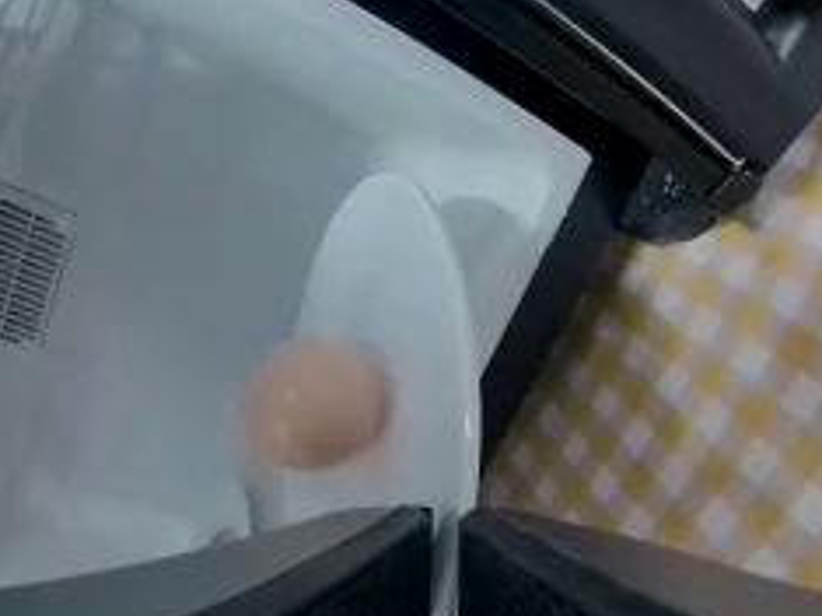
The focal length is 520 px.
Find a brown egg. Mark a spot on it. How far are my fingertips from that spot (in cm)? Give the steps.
Where the fingertips would meet: pixel (413, 507), depth: about 10.7 cm
Brown egg: pixel (320, 397), depth: about 14.7 cm
Forward = object depth - fingertip depth = 14.7 - 10.7 = 4.0 cm
Right of the fingertips: about -2.9 cm
Down from the fingertips: about -1.4 cm
Distance = sqrt(forward^2 + right^2 + down^2) = sqrt(4.0^2 + (-2.9)^2 + (-1.4)^2) = 5.1 cm
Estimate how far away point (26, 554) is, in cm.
27.1
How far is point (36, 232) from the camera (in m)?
0.274
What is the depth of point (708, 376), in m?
0.149
